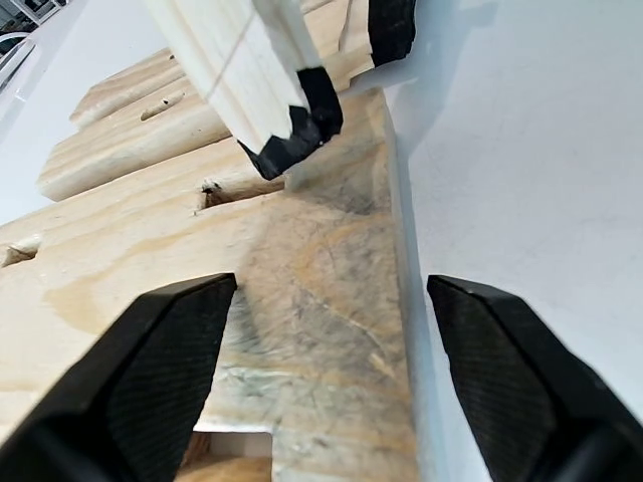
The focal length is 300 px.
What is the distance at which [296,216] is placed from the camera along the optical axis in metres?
0.10

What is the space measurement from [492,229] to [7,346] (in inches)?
7.52

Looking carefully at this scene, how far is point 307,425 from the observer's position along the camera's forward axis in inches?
2.92

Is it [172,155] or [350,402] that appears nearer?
[350,402]

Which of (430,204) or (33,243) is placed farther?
(33,243)

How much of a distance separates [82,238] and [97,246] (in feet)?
0.04

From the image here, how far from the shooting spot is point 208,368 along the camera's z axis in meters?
0.08

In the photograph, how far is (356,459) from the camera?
6.7 centimetres

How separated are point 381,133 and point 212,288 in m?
0.07

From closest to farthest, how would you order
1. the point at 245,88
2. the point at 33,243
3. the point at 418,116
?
the point at 245,88 → the point at 418,116 → the point at 33,243

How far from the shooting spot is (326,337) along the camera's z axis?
81 millimetres

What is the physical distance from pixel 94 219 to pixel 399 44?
0.15 m

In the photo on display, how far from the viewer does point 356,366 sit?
0.248ft

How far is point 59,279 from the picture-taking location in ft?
0.42

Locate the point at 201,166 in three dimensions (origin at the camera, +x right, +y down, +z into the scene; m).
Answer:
(-0.053, -0.041, 0.127)

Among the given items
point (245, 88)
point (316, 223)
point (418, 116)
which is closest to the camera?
point (245, 88)

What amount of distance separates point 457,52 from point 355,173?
7.3cm

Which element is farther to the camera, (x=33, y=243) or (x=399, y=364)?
(x=33, y=243)

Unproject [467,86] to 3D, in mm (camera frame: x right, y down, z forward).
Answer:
(53, -67, 116)

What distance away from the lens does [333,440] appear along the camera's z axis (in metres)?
0.07

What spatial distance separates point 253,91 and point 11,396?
0.14 meters

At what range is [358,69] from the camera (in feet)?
0.42

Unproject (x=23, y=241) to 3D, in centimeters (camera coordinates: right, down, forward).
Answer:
(-15.3, -1.1, 15.2)
